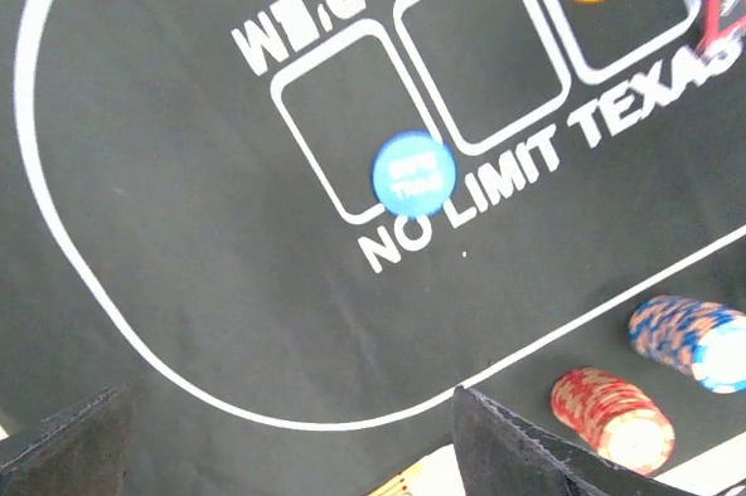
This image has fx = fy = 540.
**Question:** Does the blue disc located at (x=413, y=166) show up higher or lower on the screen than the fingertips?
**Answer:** The blue disc located at (x=413, y=166) is higher in the picture.

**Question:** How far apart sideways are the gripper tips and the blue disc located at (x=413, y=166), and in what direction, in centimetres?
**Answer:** That's 6.2 centimetres to the right.

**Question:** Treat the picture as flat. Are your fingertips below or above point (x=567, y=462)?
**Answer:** The fingertips appear above point (x=567, y=462) in the picture.

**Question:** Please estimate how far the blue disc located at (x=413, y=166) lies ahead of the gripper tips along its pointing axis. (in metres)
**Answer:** 0.188 metres forward.

